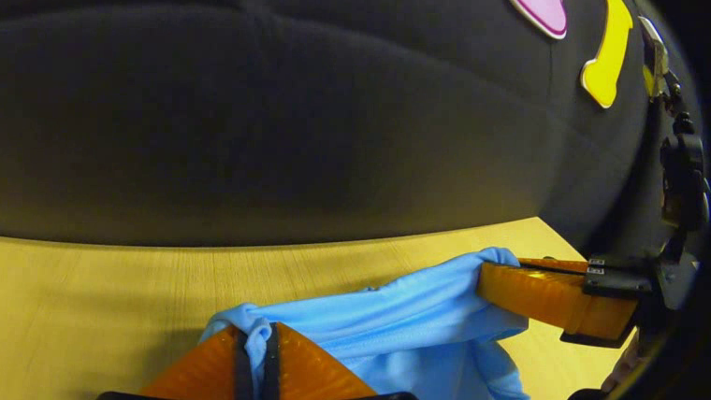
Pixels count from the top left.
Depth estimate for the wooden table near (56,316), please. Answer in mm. 138 mm
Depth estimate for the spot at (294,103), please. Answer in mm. 163 mm
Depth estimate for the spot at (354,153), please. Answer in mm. 214 mm
